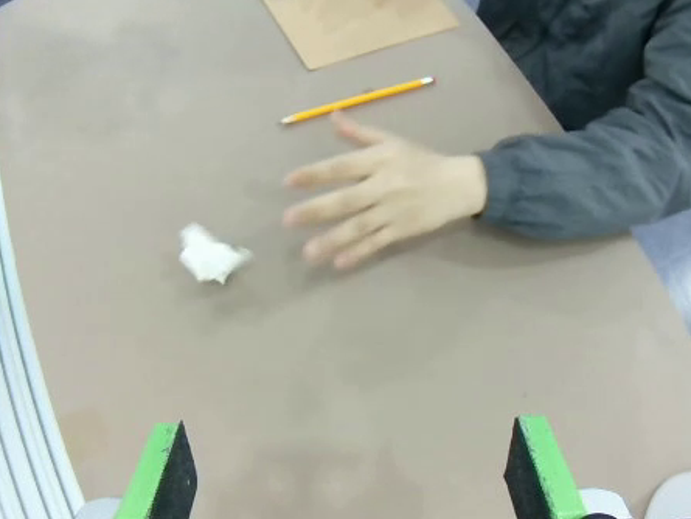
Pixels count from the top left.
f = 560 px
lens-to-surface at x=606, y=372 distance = 49.3 cm.
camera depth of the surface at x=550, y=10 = 63.7 cm.
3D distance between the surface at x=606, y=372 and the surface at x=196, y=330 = 38.2 cm.
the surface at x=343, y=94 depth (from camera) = 59.3 cm.
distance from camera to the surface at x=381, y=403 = 46.7 cm.
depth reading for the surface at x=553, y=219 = 48.1 cm.
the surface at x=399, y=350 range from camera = 48.7 cm.
